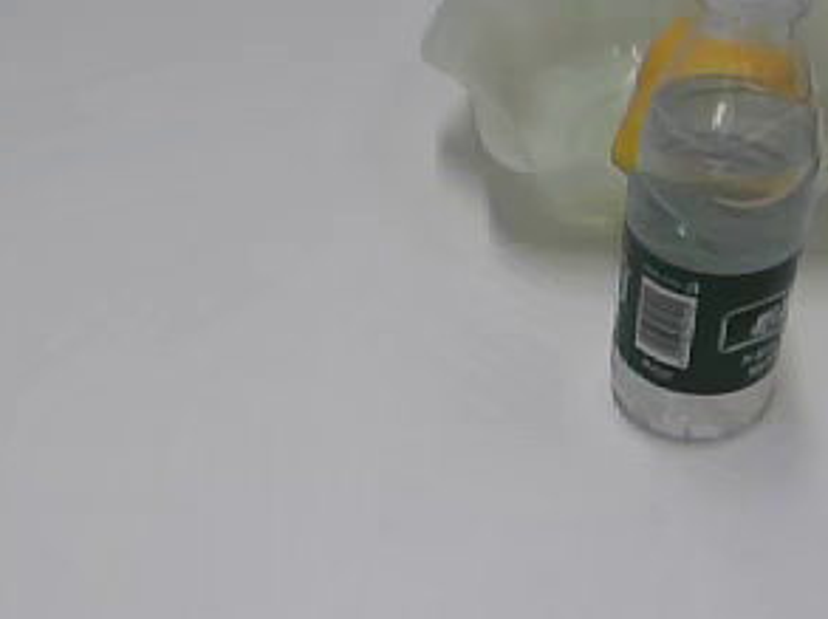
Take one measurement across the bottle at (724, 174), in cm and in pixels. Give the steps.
Physical size ≈ 5.6 cm
Edge pixels: (631, 173), (814, 176)
Size in pixels = √((814 − 631)² + (176 − 173)²) = 183 px
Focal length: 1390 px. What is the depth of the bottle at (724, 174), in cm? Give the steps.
Depth = focal length × physical size ÷ size in pixels = 1390 × 5.6 ÷ 183 = 42.5 cm
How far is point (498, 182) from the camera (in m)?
0.58
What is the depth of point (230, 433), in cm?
48.1
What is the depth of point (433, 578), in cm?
44.2
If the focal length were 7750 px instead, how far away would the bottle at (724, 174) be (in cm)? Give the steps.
Depth = focal length × physical size ÷ size in pixels = 7750 × 5.6 ÷ 183 = 237.2 cm
